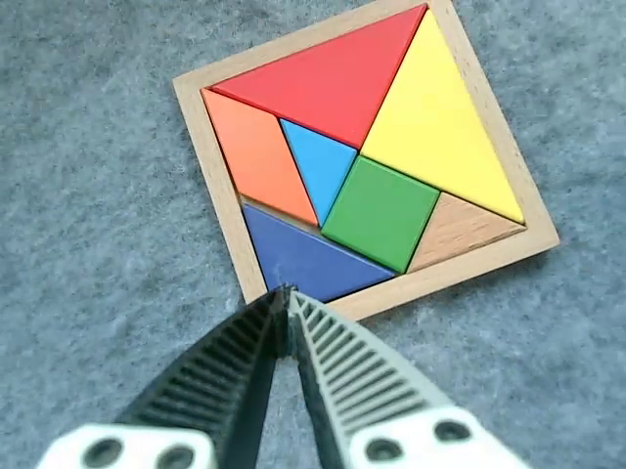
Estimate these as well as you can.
Query: distance from camera to the small light-blue triangle near [323, 166], in millimeters?
Result: 177 mm
Query: How far does the spot at pixel [248, 41] lie from the point of view of this shot, in millimeters?
Result: 198 mm
Query: Which is farther out, the green square near [381, 209] or the spot at pixel [366, 382]?
Result: The green square near [381, 209]
Query: Let me know the depth of the dark-blue triangle near [308, 258]. [millimeters]
Result: 173 mm
Query: How far does the orange parallelogram near [259, 157] lie from the point of view of this shot, in millimeters?
Result: 180 mm
Query: From where this photo was taken, how far away is the spot at pixel [439, 337], in millimeters?
Result: 172 mm
Query: Find the depth of the spot at pixel [192, 453]. [millimeters]
Result: 71 mm
Query: For the log: distance between the spot at pixel [248, 41] and the dark-blue triangle near [308, 258], in millimeters?
Result: 102 mm
